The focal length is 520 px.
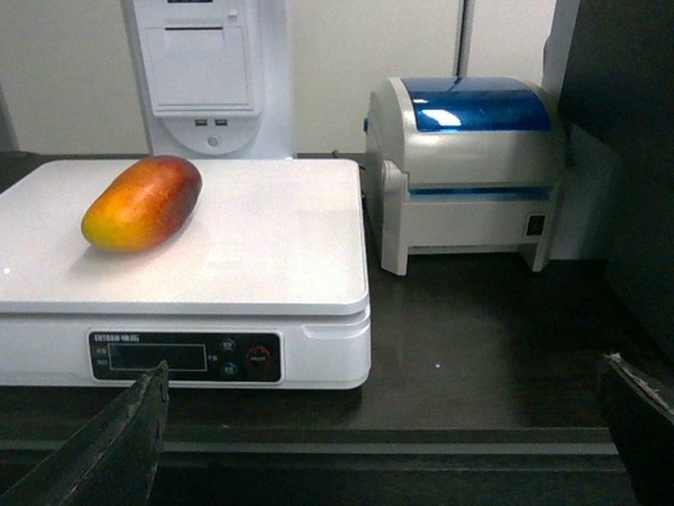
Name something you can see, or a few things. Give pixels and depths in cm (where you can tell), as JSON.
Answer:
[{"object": "mango", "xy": [143, 204], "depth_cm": 37.8}, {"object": "scale", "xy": [281, 239]}]

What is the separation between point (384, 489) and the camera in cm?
39.4

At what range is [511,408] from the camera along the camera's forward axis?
1.275ft

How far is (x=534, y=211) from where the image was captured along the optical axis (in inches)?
19.87

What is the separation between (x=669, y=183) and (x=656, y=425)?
0.299 metres

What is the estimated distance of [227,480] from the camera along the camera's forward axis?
386mm

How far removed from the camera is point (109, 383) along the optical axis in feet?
1.204

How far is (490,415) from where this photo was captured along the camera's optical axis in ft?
1.259

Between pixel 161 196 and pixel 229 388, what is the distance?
0.503 ft

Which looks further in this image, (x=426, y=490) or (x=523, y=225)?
(x=523, y=225)

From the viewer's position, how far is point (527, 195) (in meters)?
0.503

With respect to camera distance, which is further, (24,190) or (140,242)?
(24,190)

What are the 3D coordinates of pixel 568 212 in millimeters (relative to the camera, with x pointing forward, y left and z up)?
(523, -229, 40)

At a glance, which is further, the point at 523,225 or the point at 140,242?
the point at 523,225

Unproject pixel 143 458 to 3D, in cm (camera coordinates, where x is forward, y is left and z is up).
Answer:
(8.9, 3.3, -3.5)

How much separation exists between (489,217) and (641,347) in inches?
6.70

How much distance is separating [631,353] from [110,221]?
42.1cm

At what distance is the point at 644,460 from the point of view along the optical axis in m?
0.081
